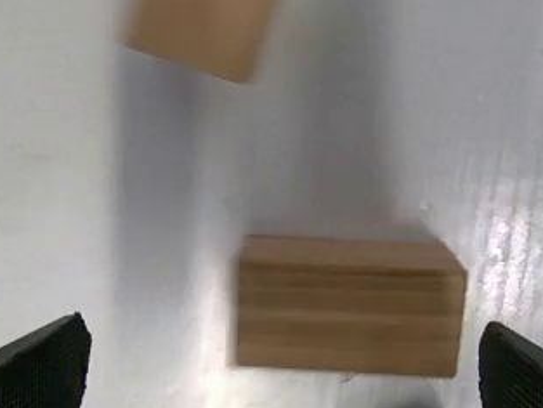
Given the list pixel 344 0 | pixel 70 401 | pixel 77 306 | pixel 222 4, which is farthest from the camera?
pixel 77 306

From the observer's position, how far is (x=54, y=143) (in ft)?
0.656

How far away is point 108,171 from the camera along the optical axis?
0.200 meters

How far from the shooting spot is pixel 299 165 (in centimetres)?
19.6

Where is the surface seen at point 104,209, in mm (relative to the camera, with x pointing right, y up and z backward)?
(-49, -2, -202)

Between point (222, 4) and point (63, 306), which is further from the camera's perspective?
point (63, 306)

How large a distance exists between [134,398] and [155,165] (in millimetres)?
74

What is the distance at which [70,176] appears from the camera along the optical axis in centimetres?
20.1

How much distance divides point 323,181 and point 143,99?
0.056m

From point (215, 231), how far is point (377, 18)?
2.96 inches

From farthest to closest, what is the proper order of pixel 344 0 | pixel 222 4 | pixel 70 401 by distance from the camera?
1. pixel 344 0
2. pixel 222 4
3. pixel 70 401

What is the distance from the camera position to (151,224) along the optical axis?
202 millimetres

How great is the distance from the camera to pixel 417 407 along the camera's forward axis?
0.206 meters

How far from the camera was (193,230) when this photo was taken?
201 mm

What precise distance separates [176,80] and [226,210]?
3.9 centimetres

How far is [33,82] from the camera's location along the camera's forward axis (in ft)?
0.647

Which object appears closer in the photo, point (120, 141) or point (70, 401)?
point (70, 401)

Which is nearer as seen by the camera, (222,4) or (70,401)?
(70,401)

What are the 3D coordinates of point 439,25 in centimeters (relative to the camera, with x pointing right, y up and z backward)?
(4.6, 4.9, -18.7)

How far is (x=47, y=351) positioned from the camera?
128mm

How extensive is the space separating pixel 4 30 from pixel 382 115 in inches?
4.25

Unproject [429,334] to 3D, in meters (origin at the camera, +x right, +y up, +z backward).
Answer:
(0.041, -0.033, -0.171)

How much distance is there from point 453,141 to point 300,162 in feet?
0.143
